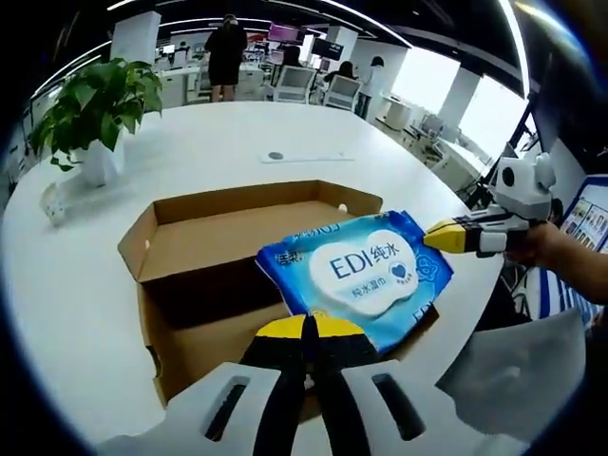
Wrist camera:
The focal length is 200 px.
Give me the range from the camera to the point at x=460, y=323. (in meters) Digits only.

0.284

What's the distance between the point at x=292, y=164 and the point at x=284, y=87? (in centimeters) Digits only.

228.7

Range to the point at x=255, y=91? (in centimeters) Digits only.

237.6

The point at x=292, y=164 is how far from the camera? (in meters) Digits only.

0.487

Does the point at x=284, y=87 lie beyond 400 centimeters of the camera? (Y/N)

N.

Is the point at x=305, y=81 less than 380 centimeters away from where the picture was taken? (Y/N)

Y.

